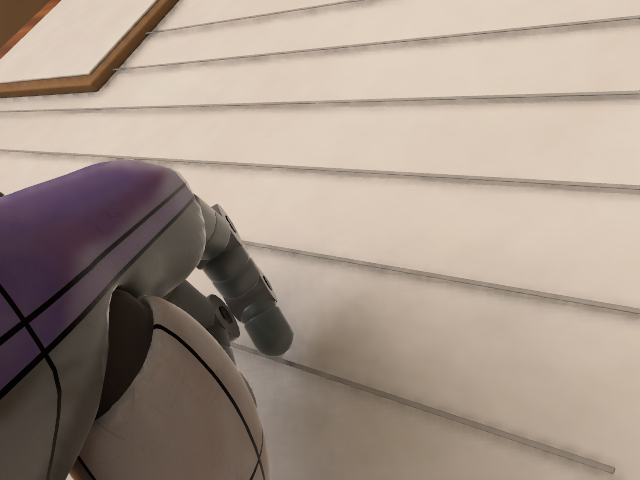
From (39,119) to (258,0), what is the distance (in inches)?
8.03

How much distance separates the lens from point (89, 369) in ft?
0.240

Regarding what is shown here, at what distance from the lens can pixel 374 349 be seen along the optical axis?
0.639ft

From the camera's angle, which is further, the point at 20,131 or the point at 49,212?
the point at 20,131

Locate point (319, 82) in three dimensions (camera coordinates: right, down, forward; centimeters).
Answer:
(0.0, -8.6, 31.6)

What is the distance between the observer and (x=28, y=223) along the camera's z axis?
7.9cm

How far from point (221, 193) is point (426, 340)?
0.474 ft

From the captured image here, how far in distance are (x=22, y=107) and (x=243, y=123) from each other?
0.950 ft

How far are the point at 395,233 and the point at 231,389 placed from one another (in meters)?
0.138

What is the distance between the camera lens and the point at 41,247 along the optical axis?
7.6 cm

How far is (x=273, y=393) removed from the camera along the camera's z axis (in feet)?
0.662

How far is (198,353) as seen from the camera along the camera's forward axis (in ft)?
0.298

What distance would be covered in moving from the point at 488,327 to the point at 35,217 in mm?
139

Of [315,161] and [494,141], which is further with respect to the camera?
[315,161]

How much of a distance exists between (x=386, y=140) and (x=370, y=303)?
0.283ft

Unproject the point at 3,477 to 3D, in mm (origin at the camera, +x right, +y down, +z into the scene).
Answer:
(-33, 25, 60)

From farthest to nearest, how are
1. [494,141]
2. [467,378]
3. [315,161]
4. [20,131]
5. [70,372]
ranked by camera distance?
[20,131]
[315,161]
[494,141]
[467,378]
[70,372]

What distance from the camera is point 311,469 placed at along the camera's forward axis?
0.583 feet

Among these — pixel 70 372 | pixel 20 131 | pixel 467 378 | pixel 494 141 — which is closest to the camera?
pixel 70 372

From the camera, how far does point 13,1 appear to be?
1533 millimetres

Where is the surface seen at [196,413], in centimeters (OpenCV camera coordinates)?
(-1.9, 2.6, 8.8)

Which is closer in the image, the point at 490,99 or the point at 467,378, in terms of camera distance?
the point at 467,378

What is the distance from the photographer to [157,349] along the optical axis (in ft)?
0.284
